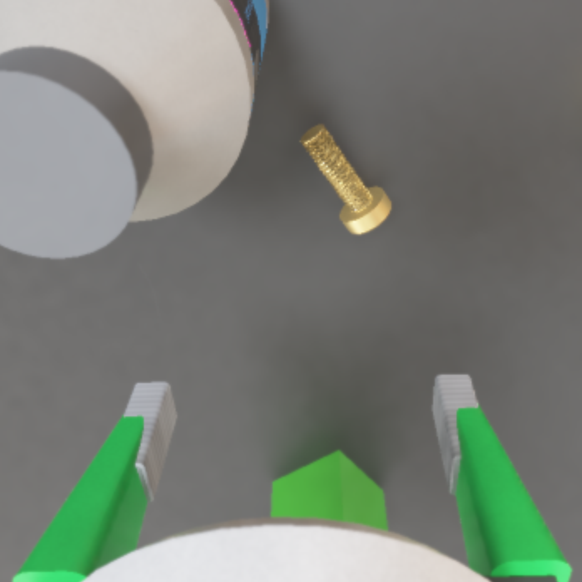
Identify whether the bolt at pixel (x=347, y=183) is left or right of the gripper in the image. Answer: Right, that's it.
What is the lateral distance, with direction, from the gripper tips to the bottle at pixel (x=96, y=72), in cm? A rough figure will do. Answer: Around 3cm to the left.
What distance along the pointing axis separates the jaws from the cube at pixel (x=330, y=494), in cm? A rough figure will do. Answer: I'd say 8cm.
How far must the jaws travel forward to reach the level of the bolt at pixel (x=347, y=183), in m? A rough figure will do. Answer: 0.09m along the approach axis.
